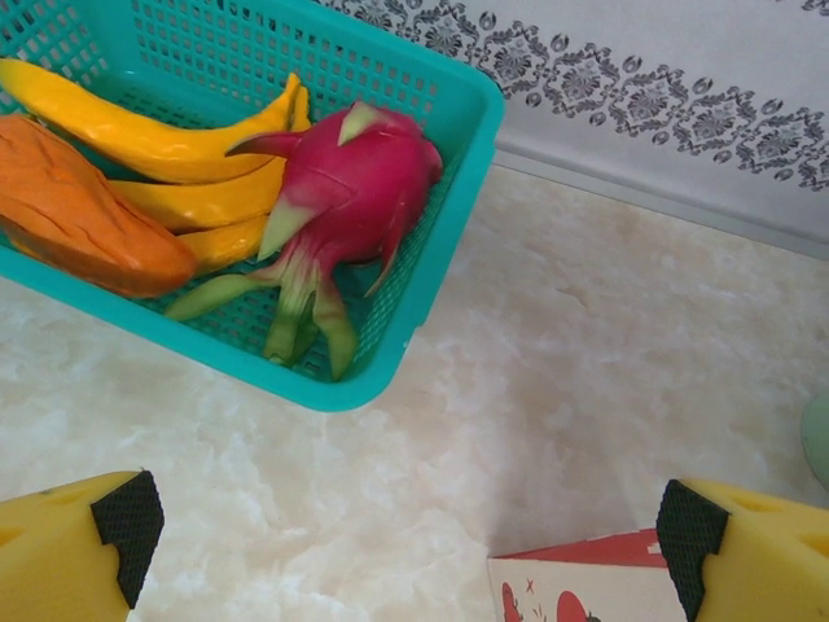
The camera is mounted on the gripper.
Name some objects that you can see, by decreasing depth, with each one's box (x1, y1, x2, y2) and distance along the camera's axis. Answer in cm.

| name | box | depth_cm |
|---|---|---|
| teal plastic basket | [0, 0, 504, 412] | 42.0 |
| green round object | [801, 394, 829, 490] | 38.7 |
| yellow banana | [110, 87, 311, 233] | 34.9 |
| yellow banana | [177, 215, 268, 276] | 34.3 |
| yellow banana | [0, 58, 299, 184] | 33.3 |
| pink dragon fruit | [165, 102, 443, 380] | 30.8 |
| red and white box | [488, 529, 687, 622] | 18.1 |

